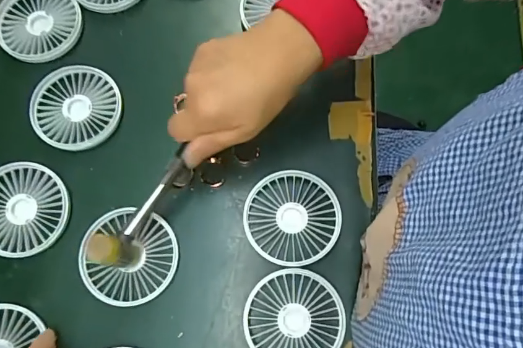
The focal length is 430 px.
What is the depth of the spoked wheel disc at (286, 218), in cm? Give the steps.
Endpoints: (242, 218), (341, 218)
Real span ≈ 9.4 cm
Apparent span = 341 - 242 = 99 px
Distance = focal length · real span / apparent span = 430 · 9.4 / 99 = 40.8 cm
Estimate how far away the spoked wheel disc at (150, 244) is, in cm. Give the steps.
Endpoints: (78, 257), (179, 257)
Real span ≈ 9.3 cm
Apparent span = 179 - 78 = 101 px
Distance = focal length · real span / apparent span = 430 · 9.3 / 101 = 39.6 cm
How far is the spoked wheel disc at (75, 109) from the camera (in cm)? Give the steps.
Endpoints: (28, 109), (122, 109)
Real span ≈ 9.3 cm
Apparent span = 122 - 28 = 94 px
Distance = focal length · real span / apparent span = 430 · 9.3 / 94 = 42.5 cm
